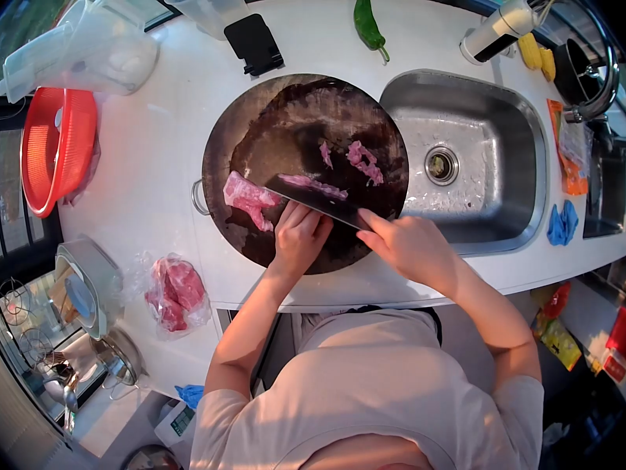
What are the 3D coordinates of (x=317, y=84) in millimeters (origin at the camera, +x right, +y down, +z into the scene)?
(9, -235, 325)

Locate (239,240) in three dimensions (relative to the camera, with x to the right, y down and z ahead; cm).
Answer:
(-12.7, 0.9, 40.5)

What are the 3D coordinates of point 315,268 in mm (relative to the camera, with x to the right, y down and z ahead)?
(4, 57, 410)

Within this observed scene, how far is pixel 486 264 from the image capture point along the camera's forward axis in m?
0.40

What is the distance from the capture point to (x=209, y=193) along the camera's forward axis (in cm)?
38.6

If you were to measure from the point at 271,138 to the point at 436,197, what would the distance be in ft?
1.57

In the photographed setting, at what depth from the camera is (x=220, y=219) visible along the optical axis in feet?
1.30

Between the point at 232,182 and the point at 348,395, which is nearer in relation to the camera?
the point at 348,395

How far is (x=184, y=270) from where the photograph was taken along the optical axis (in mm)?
447

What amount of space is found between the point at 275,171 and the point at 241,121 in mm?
104

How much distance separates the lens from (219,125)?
35.4cm

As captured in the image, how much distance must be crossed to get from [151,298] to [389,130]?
569 mm

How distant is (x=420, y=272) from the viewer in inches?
9.90

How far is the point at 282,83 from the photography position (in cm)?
32.8

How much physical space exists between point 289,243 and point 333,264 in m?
0.11

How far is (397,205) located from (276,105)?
25.2 centimetres

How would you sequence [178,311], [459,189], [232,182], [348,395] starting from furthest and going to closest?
[459,189] → [178,311] → [232,182] → [348,395]

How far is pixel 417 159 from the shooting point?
1.919 feet

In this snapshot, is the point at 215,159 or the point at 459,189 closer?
the point at 215,159

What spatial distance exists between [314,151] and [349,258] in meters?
0.18

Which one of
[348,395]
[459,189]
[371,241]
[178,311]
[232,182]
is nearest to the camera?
[348,395]

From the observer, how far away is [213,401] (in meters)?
0.23

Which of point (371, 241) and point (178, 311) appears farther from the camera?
point (178, 311)
